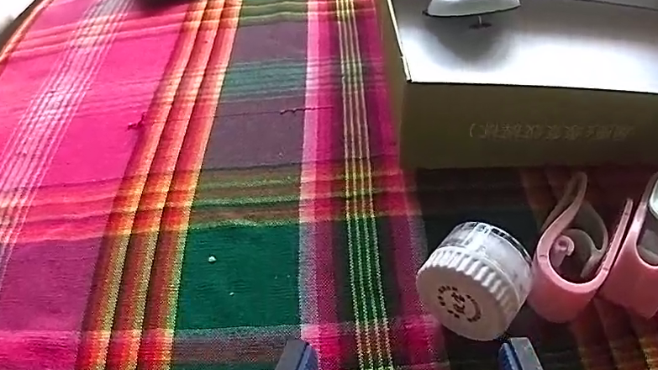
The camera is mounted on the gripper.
what depth is the small white ribbed-lid jar at pixel (473, 281) at About 11.9 cm
Quick one: is the small white ribbed-lid jar at pixel (473, 281) under 1.4 cm wide? Reply YES or NO. NO
